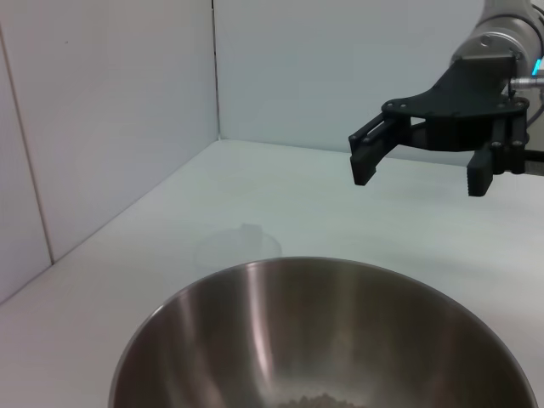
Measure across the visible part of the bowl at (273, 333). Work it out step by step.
Real size ~ 20.9 cm
Edge pixels: (136, 333), (493, 333)
Size in pixels = 493 - 136 = 357 px
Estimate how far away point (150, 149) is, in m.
0.671
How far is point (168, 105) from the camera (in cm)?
69.7
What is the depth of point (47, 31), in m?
0.477
